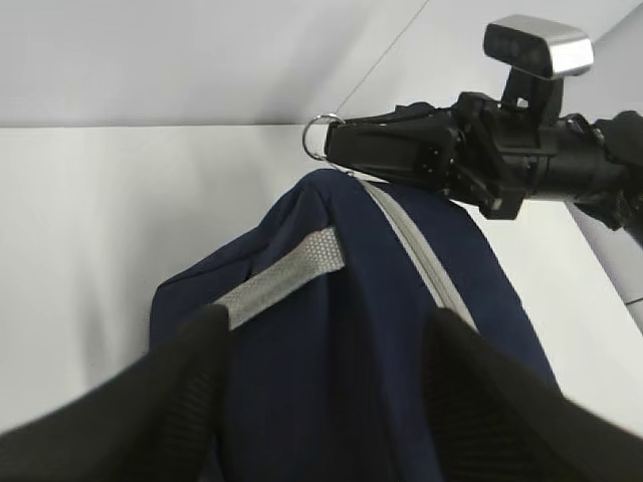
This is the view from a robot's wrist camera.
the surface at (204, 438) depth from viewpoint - 9.9cm
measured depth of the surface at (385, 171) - 29.8cm
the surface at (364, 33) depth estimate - 50.0cm
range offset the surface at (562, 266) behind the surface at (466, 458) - 63.0cm
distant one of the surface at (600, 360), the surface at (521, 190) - The surface at (600, 360)
